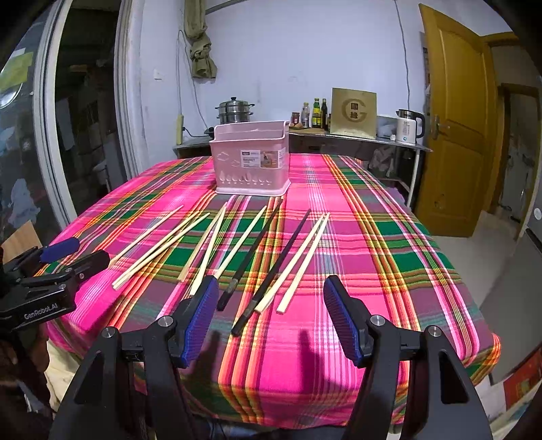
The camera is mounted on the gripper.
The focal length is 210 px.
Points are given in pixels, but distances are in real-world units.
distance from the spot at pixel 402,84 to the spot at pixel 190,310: 195 centimetres.
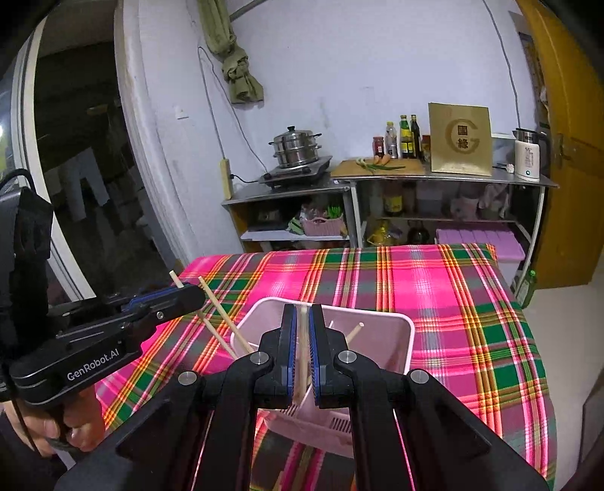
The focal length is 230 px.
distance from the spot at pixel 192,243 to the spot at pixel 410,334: 119 centimetres.
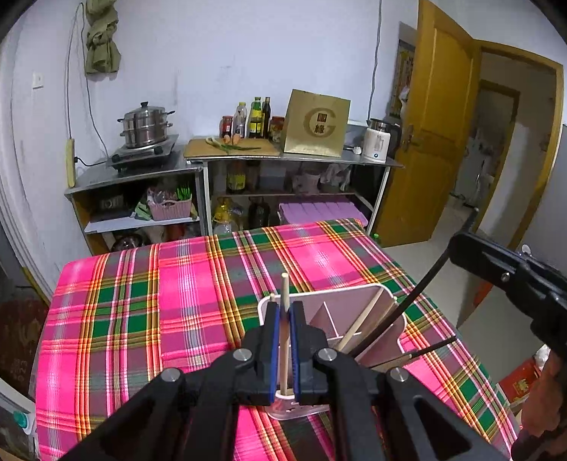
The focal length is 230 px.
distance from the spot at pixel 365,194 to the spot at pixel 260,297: 133 centimetres.
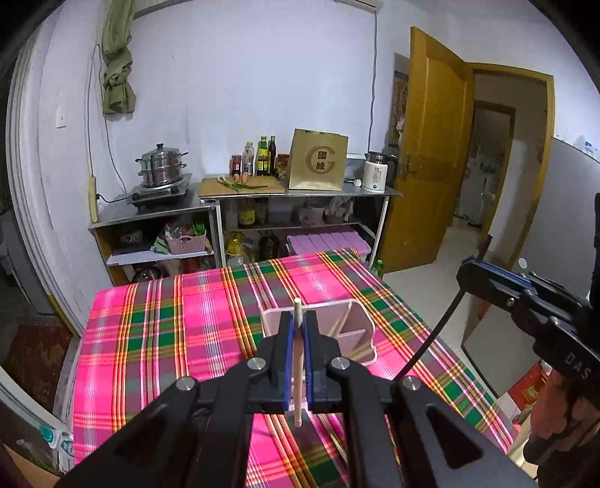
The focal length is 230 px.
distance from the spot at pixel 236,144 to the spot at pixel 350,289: 121 centimetres.
